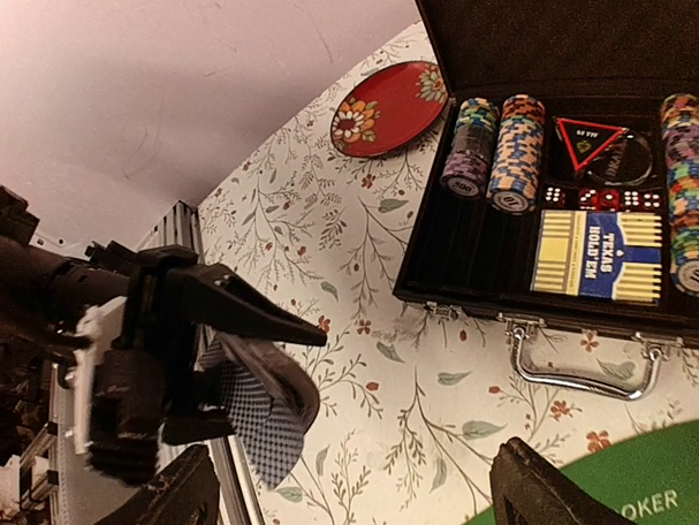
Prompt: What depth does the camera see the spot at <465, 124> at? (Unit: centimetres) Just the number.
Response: 31.9

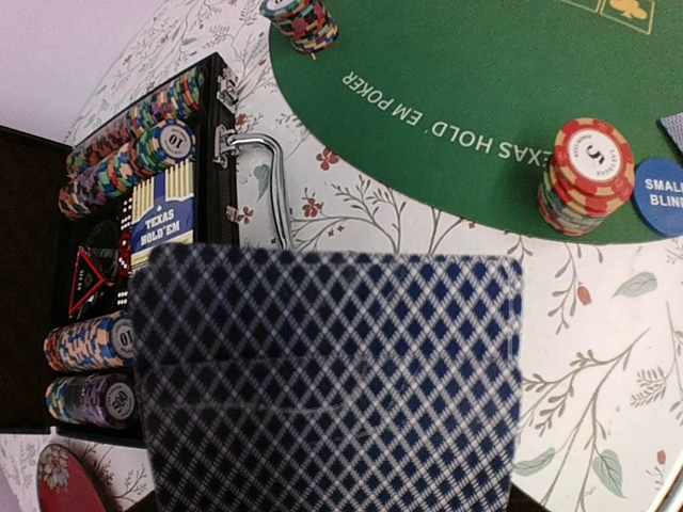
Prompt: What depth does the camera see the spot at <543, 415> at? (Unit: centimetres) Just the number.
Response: 14.9

